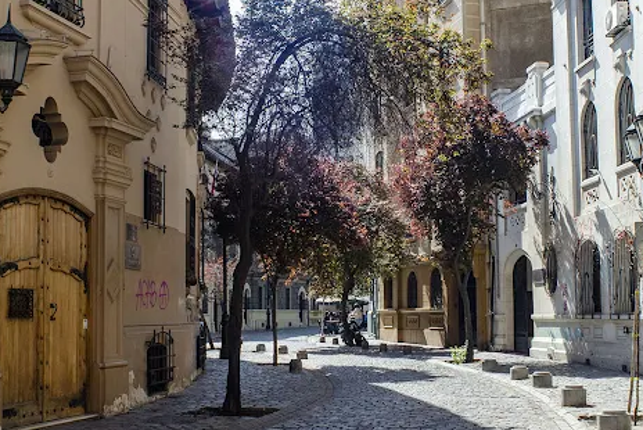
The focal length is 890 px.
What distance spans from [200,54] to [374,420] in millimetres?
6191

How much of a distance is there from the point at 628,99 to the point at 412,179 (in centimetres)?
664

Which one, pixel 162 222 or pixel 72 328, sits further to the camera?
pixel 162 222

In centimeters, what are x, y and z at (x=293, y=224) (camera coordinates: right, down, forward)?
(-81, 26, 2537)

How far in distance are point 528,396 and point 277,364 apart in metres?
10.3

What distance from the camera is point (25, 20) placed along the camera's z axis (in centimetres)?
1118

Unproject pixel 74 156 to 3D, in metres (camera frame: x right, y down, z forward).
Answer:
(-3.39, -0.81, 12.17)

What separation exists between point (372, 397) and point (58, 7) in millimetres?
8367

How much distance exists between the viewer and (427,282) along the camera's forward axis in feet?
116

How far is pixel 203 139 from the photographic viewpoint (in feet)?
50.5

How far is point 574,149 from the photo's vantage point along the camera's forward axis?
2317 cm

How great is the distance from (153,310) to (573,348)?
42.1ft

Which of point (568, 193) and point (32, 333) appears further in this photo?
point (568, 193)

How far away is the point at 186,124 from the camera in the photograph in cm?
1410

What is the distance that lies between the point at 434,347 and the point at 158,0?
21.4 m

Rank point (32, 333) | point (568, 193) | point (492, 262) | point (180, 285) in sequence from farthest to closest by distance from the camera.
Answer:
point (492, 262), point (568, 193), point (180, 285), point (32, 333)

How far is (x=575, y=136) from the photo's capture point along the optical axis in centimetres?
2316

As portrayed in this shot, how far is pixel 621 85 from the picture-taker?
20.6 m

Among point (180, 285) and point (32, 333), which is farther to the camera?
point (180, 285)

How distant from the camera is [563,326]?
78.1 ft

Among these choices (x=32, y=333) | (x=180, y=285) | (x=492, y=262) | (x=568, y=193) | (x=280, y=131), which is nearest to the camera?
(x=32, y=333)

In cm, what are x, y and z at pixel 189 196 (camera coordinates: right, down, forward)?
(-275, -39, 1843)

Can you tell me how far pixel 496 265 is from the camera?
2959 centimetres
